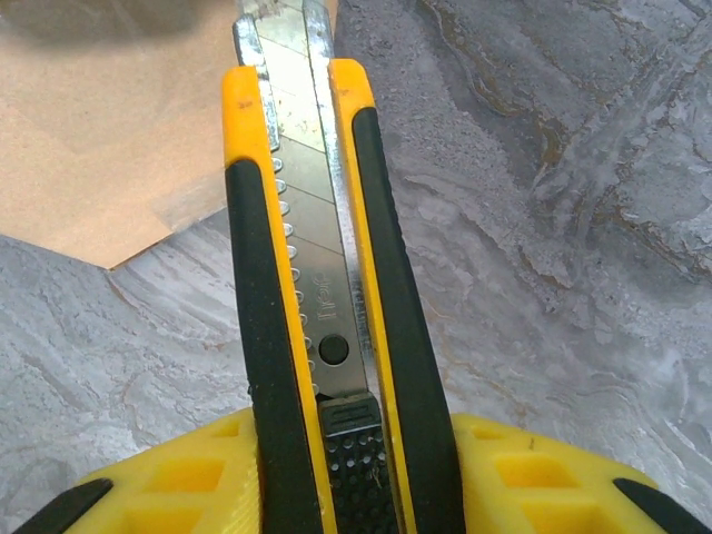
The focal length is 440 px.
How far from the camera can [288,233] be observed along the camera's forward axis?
0.082 meters

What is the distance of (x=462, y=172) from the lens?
265 millimetres

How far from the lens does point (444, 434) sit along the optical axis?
0.074 meters

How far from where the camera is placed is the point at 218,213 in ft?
0.820

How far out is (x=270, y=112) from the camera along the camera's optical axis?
0.084 meters

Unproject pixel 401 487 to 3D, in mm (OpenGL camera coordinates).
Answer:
(7, -37, -73)

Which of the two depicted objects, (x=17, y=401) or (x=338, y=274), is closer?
(x=338, y=274)

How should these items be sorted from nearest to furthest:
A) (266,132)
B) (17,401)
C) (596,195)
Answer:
(266,132), (17,401), (596,195)

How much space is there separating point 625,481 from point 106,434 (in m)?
0.250

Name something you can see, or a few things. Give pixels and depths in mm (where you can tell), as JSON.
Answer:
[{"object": "tape", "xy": [184, 200]}, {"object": "knife", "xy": [324, 334], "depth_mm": 81}]

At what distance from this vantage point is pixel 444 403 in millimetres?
76

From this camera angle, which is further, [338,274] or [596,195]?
[596,195]

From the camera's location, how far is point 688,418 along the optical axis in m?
0.262

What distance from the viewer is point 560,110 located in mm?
275

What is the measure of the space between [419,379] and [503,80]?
0.835 ft

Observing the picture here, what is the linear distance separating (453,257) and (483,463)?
0.198 metres

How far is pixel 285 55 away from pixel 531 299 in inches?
8.68

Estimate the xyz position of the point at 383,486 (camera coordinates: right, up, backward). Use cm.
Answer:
(0.4, -3.8, -7.5)
